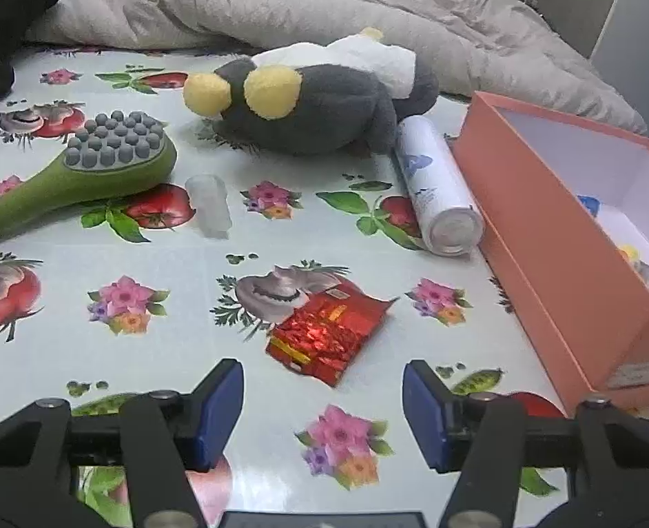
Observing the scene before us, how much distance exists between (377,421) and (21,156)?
42.0 centimetres

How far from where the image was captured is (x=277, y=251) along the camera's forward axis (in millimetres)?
437

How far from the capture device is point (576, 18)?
186.3cm

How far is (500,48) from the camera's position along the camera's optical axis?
99.3 cm

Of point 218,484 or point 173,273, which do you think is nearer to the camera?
point 218,484

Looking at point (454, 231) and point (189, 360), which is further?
point (454, 231)

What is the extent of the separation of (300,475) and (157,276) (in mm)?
188

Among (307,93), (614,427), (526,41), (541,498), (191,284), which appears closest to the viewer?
(614,427)

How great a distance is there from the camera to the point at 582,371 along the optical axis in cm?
35.0

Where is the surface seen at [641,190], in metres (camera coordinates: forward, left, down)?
(0.629, -0.451, -0.102)

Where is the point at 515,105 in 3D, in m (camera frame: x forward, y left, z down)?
(0.551, -0.223, -0.184)

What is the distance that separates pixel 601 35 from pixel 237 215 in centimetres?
197.0

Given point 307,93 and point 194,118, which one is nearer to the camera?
point 307,93

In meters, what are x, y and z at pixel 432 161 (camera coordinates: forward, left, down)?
(0.518, -0.111, -0.105)

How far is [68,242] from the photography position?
384 mm

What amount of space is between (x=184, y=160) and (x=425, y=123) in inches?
11.15

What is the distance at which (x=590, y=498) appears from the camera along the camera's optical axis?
60mm

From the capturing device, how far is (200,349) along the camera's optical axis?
33.8 centimetres

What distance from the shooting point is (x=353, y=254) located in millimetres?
460

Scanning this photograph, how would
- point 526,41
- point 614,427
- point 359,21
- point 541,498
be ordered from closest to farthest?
1. point 614,427
2. point 541,498
3. point 359,21
4. point 526,41

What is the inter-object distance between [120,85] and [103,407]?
0.45 meters

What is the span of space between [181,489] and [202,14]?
0.76m

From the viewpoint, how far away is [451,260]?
488 millimetres
